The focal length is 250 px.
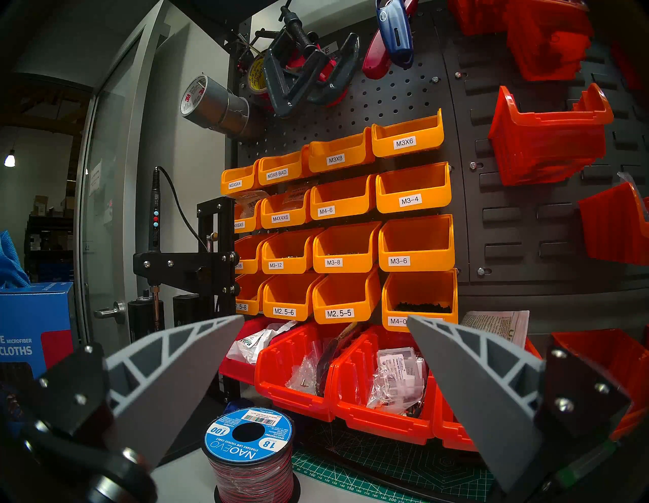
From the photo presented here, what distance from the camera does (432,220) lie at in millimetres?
342

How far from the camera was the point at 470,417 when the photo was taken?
6.8cm

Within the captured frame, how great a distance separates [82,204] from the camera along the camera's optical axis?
122.5 cm

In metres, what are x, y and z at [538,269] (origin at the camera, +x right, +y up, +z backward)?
(0.289, -0.023, -0.294)

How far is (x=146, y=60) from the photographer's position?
839 millimetres

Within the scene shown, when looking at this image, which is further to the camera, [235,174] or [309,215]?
[235,174]

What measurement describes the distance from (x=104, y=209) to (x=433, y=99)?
1301 mm

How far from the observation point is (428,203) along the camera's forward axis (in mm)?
289

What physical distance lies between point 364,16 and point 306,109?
0.768ft

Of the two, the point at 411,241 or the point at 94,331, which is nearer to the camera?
the point at 411,241

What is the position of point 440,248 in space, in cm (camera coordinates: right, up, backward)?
(17.0, 0.6, -34.7)

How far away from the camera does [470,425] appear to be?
0.222ft

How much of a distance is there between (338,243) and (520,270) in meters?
0.267

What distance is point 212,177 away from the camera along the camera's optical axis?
741 millimetres

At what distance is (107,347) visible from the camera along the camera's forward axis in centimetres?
100.1

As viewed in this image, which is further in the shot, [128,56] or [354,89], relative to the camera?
[128,56]

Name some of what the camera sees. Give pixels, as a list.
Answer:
- wire spool [250,452]

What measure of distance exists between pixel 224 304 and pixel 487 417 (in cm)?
38.2
